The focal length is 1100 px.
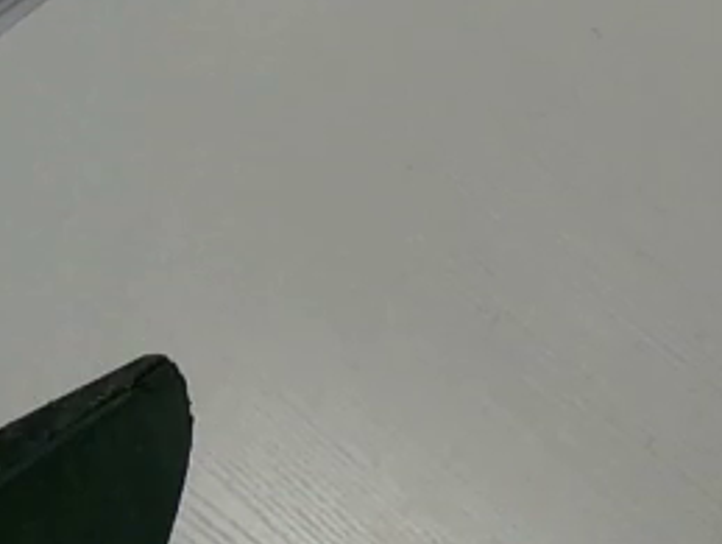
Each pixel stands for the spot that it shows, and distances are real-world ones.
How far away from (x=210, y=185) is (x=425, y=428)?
0.415 ft

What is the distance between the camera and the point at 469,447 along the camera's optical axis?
0.421 meters

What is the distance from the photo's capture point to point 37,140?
1.426 feet

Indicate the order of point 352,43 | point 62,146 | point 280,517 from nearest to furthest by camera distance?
1. point 280,517
2. point 62,146
3. point 352,43

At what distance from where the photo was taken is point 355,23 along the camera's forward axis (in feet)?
1.584

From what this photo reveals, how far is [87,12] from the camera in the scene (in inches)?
18.06

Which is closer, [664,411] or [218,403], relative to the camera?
[218,403]

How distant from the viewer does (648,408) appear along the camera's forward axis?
17.38 inches

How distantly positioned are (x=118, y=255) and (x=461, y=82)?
165 millimetres

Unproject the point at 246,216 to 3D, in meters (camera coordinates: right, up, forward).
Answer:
(-0.043, 0.022, 0.439)

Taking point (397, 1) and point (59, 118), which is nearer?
point (59, 118)

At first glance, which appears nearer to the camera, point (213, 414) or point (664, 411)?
point (213, 414)

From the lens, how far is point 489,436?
1.393ft

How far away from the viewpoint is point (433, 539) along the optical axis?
1.331ft

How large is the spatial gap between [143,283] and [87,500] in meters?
0.304

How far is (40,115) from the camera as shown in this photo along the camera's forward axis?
43.9cm

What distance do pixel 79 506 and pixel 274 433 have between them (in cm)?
29.2

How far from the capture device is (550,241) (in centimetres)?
46.2

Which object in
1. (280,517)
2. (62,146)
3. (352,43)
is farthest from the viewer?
(352,43)

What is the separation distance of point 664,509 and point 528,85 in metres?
0.195

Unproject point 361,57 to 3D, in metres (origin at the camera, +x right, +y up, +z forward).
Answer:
(0.001, 0.093, 0.477)

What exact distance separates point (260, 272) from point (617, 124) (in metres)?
0.179

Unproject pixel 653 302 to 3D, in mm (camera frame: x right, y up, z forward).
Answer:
(126, -13, 460)
